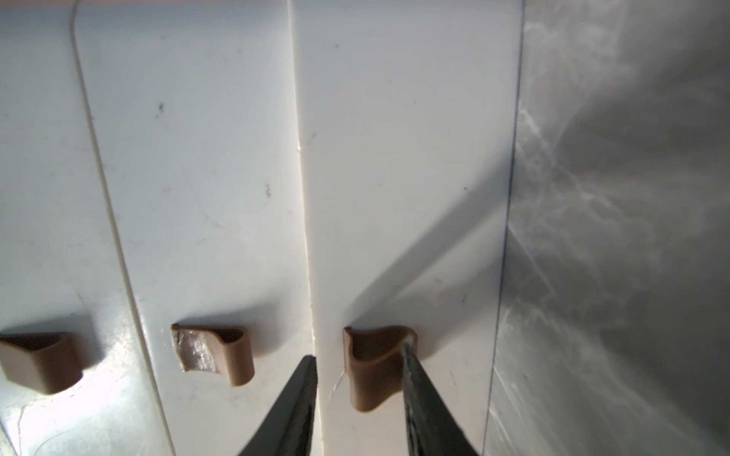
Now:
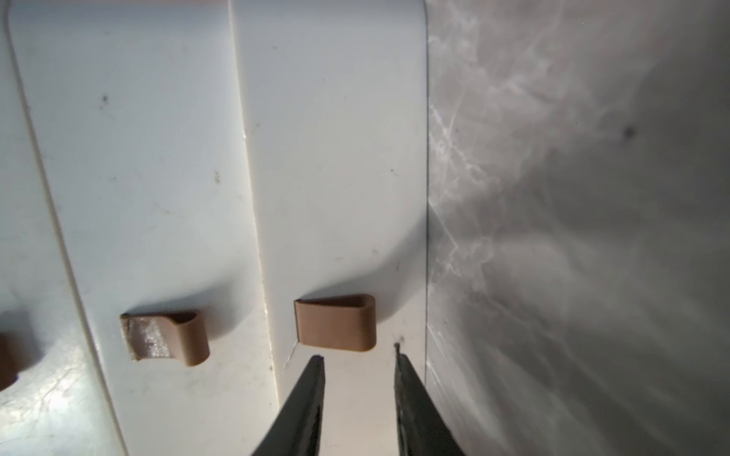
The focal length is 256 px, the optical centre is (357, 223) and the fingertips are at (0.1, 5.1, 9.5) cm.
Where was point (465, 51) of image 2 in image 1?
[595, 42]
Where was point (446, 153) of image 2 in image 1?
[546, 173]
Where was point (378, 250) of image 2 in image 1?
[442, 279]
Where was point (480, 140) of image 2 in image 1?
[614, 166]
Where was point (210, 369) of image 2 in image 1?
[254, 386]
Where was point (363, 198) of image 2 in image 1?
[427, 220]
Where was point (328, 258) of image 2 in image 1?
[383, 285]
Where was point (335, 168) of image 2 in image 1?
[395, 185]
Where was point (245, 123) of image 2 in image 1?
[300, 133]
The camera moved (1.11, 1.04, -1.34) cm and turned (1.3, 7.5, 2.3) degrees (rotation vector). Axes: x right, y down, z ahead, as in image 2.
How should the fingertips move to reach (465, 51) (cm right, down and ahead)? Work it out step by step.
Match in image 1: (595, 42)
Lens distortion: small
Without the rotation = (595, 42) rotated by (-1.3, -7.5, -2.3) degrees = (530, 60)
Parallax in x = 530 - 465 = 65 px
Pixels from centre = 530 - 357 = 173 px
Depth = (focal length × move right - pixels from centre × move ahead) / parallax = (256 × 1.11 - 173 × (-1.34)) / 65 = (284.16 - (-231.82)) / 65 = 515.98 / 65 = 7.9 cm
Right of the camera ≈ 3.4 cm
Down from the camera ≈ -5.0 cm
From the fingertips = (right, down, depth) - fingertips = (3.4, -5.0, 7.9) - (0.1, 5.1, 9.5) = (3.3, -10.1, -1.6) cm
Is that point where the fingertips would close? no
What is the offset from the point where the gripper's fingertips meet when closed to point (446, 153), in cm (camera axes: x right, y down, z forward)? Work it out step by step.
Match in image 1: (546, 173)
Lens distortion: small
Without the rotation = (546, 173) rotated by (-1.3, -7.5, -2.3) degrees = (496, 176)
Parallax in x = 496 - 446 = 50 px
Pixels from centre = 496 - 357 = 139 px
Depth = (focal length × move right - pixels from centre × move ahead) / parallax = (256 × 1.11 - 139 × (-1.34)) / 50 = (284.16 - (-186.26)) / 50 = 470.42 / 50 = 9.4 cm
Right of the camera ≈ 3.3 cm
Down from the camera ≈ -2.4 cm
From the fingertips = (right, down, depth) - fingertips = (3.3, -2.4, 9.4) - (0.1, 5.1, 9.5) = (3.2, -7.5, -0.1) cm
Is that point where the fingertips would close? no
